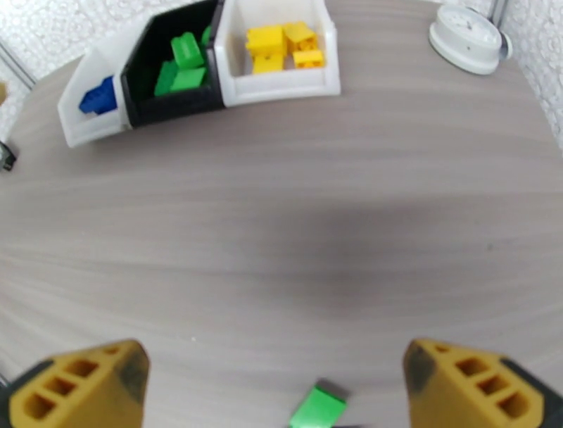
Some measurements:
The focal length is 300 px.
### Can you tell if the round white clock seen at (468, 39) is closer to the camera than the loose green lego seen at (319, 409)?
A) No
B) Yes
A

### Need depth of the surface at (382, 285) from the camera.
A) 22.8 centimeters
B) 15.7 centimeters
A

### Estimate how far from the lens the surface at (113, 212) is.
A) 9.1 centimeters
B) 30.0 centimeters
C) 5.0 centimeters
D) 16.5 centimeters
B

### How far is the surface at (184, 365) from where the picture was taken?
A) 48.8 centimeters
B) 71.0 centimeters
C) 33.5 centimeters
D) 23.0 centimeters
D

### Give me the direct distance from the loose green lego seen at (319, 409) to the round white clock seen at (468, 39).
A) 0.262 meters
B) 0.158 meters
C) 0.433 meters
C

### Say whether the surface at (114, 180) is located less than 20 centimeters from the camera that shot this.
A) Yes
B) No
B

